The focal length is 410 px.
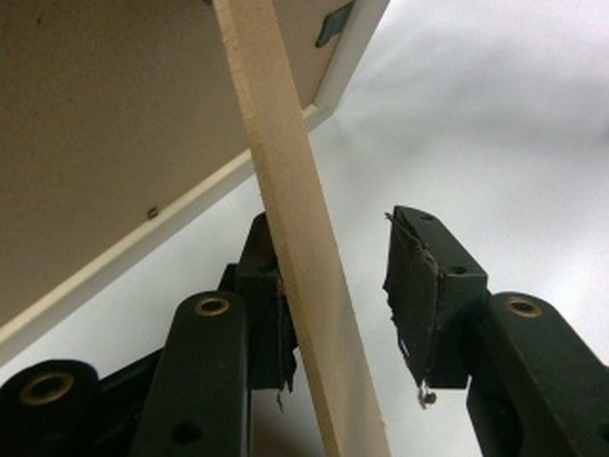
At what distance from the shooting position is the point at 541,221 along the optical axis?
20.3 centimetres

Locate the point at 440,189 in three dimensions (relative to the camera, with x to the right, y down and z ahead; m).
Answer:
(0.071, -0.020, 0.215)

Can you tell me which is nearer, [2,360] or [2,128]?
[2,128]

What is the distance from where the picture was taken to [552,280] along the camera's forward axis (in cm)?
18.5

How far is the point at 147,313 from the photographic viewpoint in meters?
0.17

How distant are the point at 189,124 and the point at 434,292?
120 millimetres

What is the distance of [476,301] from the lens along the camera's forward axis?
7.0 cm

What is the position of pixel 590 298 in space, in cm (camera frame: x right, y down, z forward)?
(12.6, 3.1, 18.0)

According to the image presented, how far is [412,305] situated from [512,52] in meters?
0.28

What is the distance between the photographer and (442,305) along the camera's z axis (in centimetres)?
7.1

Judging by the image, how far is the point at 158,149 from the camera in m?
0.15

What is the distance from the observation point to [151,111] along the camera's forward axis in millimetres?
136

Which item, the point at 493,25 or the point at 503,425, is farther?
the point at 493,25

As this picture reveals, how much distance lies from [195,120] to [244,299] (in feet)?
0.34

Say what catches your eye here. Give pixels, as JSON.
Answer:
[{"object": "stand", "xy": [301, 248]}]

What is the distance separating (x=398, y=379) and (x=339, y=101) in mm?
166

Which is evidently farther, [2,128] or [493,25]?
[493,25]

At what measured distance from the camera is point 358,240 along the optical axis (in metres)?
0.20
